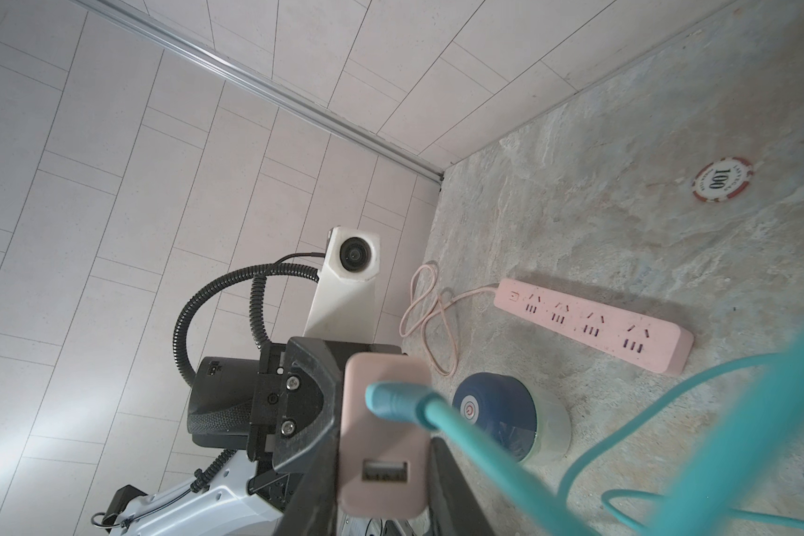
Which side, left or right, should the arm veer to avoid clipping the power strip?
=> Left.
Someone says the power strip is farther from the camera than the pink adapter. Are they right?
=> Yes.
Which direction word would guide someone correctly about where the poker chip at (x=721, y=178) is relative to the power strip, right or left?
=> Right.
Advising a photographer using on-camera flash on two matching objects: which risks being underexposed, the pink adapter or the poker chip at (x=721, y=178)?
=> The poker chip.
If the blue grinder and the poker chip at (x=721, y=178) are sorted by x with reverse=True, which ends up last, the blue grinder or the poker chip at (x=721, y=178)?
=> The blue grinder.
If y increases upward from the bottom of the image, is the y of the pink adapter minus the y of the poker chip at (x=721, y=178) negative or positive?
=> Negative.
